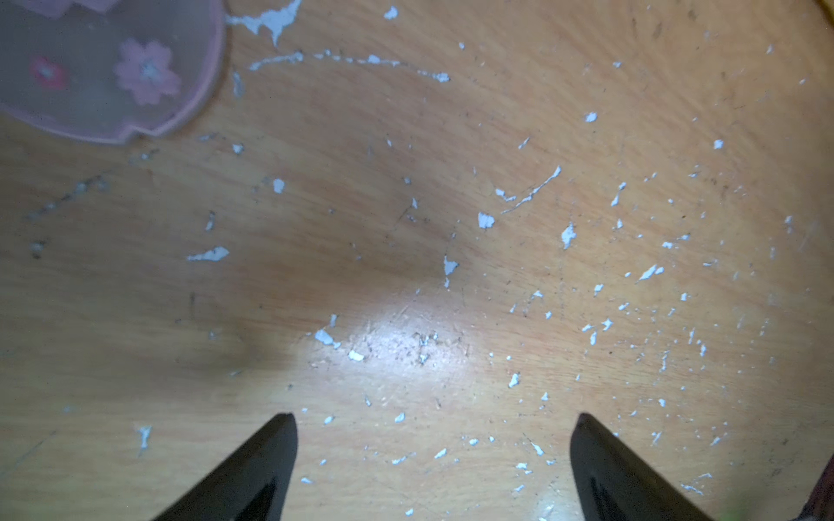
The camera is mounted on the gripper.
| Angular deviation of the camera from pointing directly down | 24 deg |
